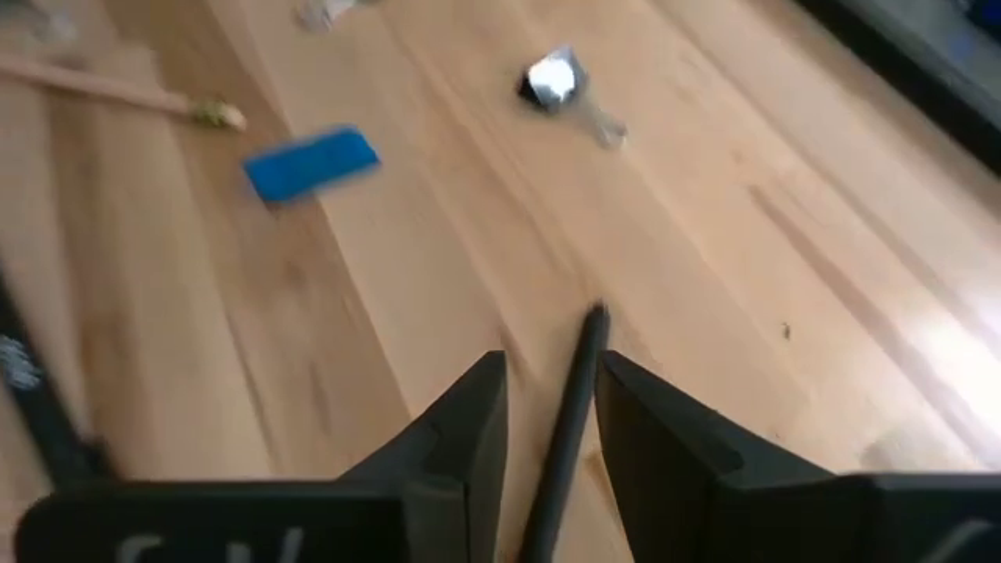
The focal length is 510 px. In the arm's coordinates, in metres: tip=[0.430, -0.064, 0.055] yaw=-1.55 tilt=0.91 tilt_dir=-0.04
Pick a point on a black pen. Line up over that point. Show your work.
Black pen: at (566, 415)
Spot straight below the gripper: (528, 444)
Gap right in the picture ~ 0.013 m
Gap up in the picture ~ 0.010 m
Picture right, in the arm's axes = (cos(yaw), sin(yaw)) = (cos(-1.55), sin(-1.55)) = (0.021, -1.000)
Picture up, in the arm's axes = (-sin(yaw), cos(yaw)) = (1.000, 0.021)
Move = gap right * picture right + gap up * picture up = 0.013 * (0.021, -1.000) + 0.010 * (1.000, 0.021) = (0.010, -0.013) m
Target = tip + move = (0.430, -0.064) + (0.010, -0.013) = (0.440, -0.077) m
Length of the move = sqrt(0.010**2 + (-0.013)**2) = 0.016 m
Lined up before moving (within 0.02 m)? 0.016 < 0.02, so yes
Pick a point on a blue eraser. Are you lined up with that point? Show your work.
Blue eraser: at (313, 164)
Spot straight below the gripper: (528, 444)
Gap right in the picture ~ -0.086 m
Gap up in the picture ~ 0.105 m
Picture right, in the arm's axes = (cos(yaw), sin(yaw)) = (cos(-1.55), sin(-1.55)) = (0.021, -1.000)
Picture up, in the arm's axes = (-sin(yaw), cos(yaw)) = (1.000, 0.021)
Move = gap right * picture right + gap up * picture up = -0.086 * (0.021, -1.000) + 0.105 * (1.000, 0.021) = (0.103, 0.088) m
Target = tip + move = (0.430, -0.064) + (0.103, 0.088) = (0.533, 0.024) m
Length of the move = sqrt(0.103**2 + 0.088**2) = 0.135 m
Lined up (within 0.02 m)? 0.135 >= 0.02, so no
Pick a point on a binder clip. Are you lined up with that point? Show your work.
Binder clip: at (551, 82)
Spot straight below the gripper: (528, 444)
Gap right in the picture ~ 0.014 m
Gap up in the picture ~ 0.169 m
Picture right, in the arm's axes = (cos(yaw), sin(yaw)) = (cos(-1.55), sin(-1.55)) = (0.021, -1.000)
Picture up, in the arm's axes = (-sin(yaw), cos(yaw)) = (1.000, 0.021)
Move = gap right * picture right + gap up * picture up = 0.014 * (0.021, -1.000) + 0.169 * (1.000, 0.021) = (0.169, -0.010) m
Target = tip + move = (0.430, -0.064) + (0.169, -0.010) = (0.599, -0.074) m
Length of the move = sqrt(0.169**2 + (-0.010)**2) = 0.169 m
Lined up (within 0.02 m)? 0.169 >= 0.02, so no
